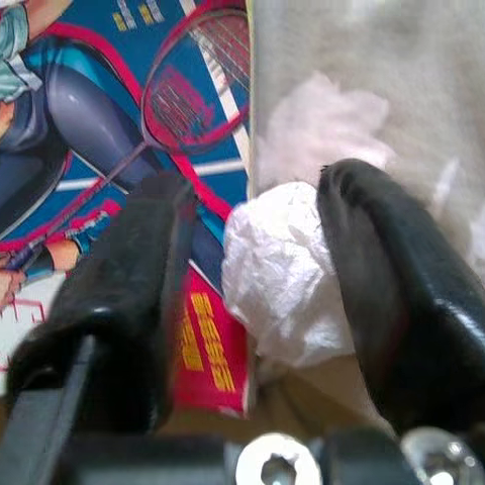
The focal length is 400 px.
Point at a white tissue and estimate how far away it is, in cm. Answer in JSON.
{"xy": [279, 277], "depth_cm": 9.6}
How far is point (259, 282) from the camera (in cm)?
9.7
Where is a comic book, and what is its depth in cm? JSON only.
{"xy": [38, 93], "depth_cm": 14.4}
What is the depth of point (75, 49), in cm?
14.2
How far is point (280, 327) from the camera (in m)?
0.095
